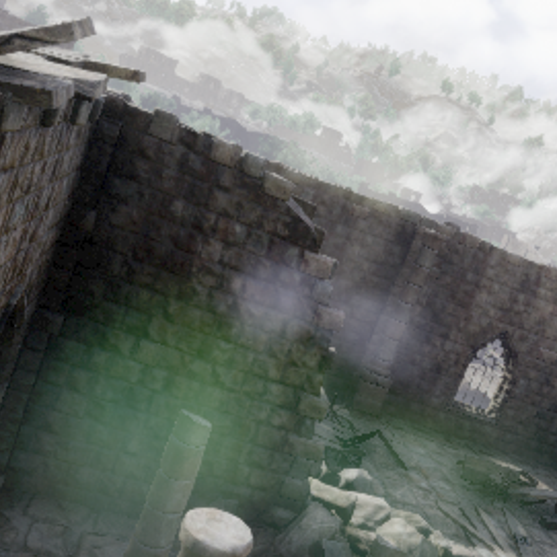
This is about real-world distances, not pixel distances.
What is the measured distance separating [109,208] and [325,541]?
22.9ft

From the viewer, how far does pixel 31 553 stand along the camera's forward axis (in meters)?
10.9

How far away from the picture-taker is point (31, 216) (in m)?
8.34

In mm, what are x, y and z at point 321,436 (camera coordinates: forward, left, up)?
(17862, -1246, -4164)

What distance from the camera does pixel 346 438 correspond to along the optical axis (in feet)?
62.9

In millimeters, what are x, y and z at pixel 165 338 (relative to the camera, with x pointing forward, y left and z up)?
(11898, 1914, -1005)

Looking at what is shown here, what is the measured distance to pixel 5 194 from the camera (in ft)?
22.4

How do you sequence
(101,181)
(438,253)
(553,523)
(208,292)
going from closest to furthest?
(101,181)
(208,292)
(553,523)
(438,253)

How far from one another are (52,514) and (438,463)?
1240 cm

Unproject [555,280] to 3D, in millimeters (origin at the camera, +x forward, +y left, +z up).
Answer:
(22885, -10065, -48)

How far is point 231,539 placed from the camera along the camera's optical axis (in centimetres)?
577

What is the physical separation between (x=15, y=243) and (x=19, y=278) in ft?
3.80

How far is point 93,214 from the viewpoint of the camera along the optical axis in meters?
11.0

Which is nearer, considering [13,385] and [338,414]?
[13,385]

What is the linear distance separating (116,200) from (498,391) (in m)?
17.4

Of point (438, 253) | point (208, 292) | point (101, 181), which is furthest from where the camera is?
point (438, 253)

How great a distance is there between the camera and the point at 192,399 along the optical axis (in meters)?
12.2

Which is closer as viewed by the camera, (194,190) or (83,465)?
(194,190)

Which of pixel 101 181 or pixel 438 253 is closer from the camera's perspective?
pixel 101 181

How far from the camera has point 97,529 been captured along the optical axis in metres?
12.0

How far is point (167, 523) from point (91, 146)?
19.1 ft

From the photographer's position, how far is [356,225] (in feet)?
71.0

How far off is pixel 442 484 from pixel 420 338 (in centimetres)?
542
